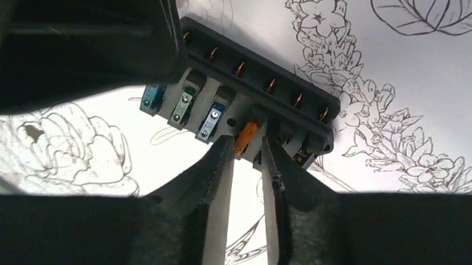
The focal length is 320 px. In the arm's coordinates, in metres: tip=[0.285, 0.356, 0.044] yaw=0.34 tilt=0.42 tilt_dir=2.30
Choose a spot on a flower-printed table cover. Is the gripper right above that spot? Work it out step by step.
Flower-printed table cover: at (379, 5)
Going straight down, the gripper lands at: (240, 141)
Error right in the image ~ 0.059 m
Error up in the image ~ 0.059 m
Image right, in the arm's axes = (cos(yaw), sin(yaw)) = (cos(0.34), sin(0.34)) = (0.943, 0.333)
Image up, in the arm's axes = (-sin(yaw), cos(yaw)) = (-0.333, 0.943)
Move = error right * image right + error up * image up = 0.059 * (0.943, 0.333) + 0.059 * (-0.333, 0.943) = (0.036, 0.075) m
Target = tip + move = (0.285, 0.356) + (0.036, 0.075) = (0.321, 0.431) m
Distance to move = sqrt(0.036**2 + 0.075**2) = 0.083 m
Lined up (within 0.02 m)? 0.083 >= 0.02, so no
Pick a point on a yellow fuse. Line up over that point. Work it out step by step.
Yellow fuse: at (250, 129)
Going straight down, the gripper lands at: (240, 141)
Error right in the image ~ 0.005 m
Error up in the image ~ 0.006 m
Image right, in the arm's axes = (cos(yaw), sin(yaw)) = (cos(0.34), sin(0.34)) = (0.943, 0.333)
Image up, in the arm's axes = (-sin(yaw), cos(yaw)) = (-0.333, 0.943)
Move = error right * image right + error up * image up = 0.005 * (0.943, 0.333) + 0.006 * (-0.333, 0.943) = (0.003, 0.007) m
Target = tip + move = (0.285, 0.356) + (0.003, 0.007) = (0.288, 0.363) m
Distance to move = sqrt(0.003**2 + 0.007**2) = 0.008 m
Lined up before the move (within 0.02 m)? 0.008 < 0.02, so yes
